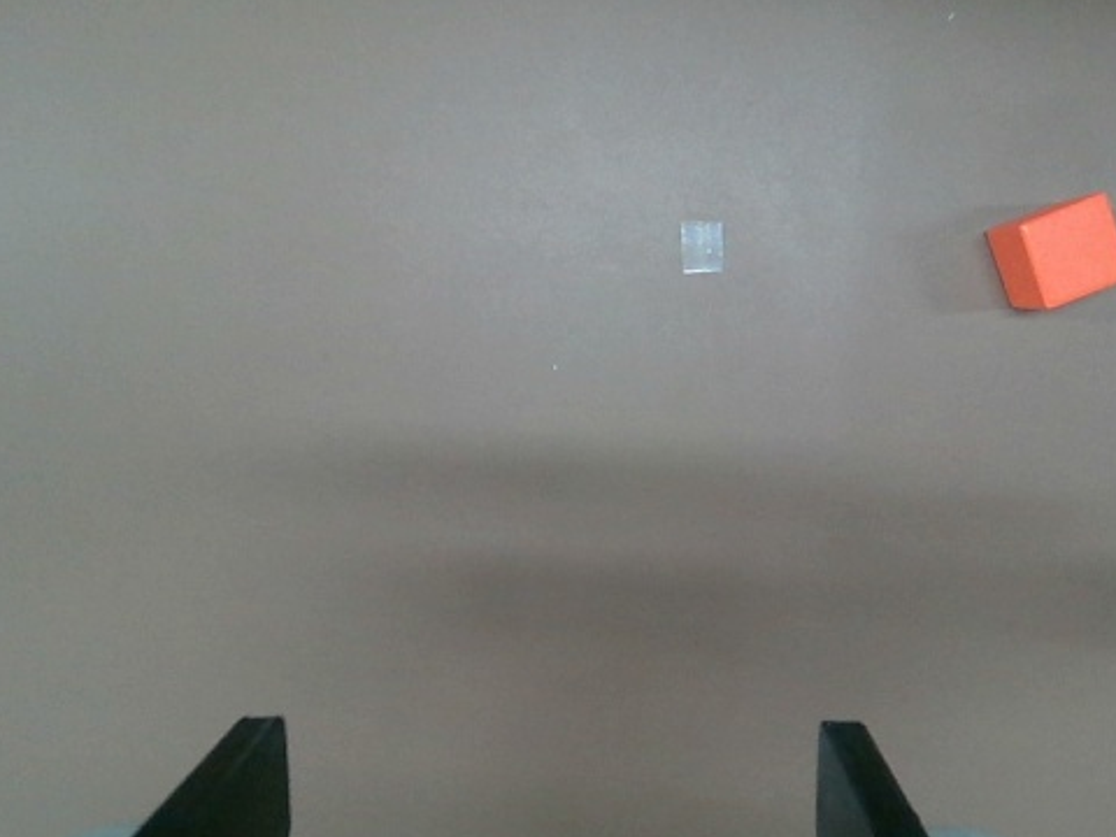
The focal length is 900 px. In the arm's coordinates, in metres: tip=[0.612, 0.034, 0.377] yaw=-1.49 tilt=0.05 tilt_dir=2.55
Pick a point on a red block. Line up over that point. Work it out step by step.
Red block: at (1061, 252)
Spot straight below the gripper: (616, 421)
Error right in the image: about 0.244 m
Error up in the image: about 0.096 m
Image right, in the arm's axes = (cos(yaw), sin(yaw)) = (cos(-1.49), sin(-1.49)) = (0.081, -0.997)
Image up, in the arm's axes = (-sin(yaw), cos(yaw)) = (0.997, 0.081)
Move = error right * image right + error up * image up = 0.244 * (0.081, -0.997) + 0.096 * (0.997, 0.081) = (0.115, -0.235) m
New position = tip + move = (0.612, 0.034) + (0.115, -0.235) = (0.727, -0.201) m
Length of the move = sqrt(0.115^2 + (-0.235)^2) = 0.262 m
Already lined up (within 0.02 m)? 0.262 >= 0.02, so no
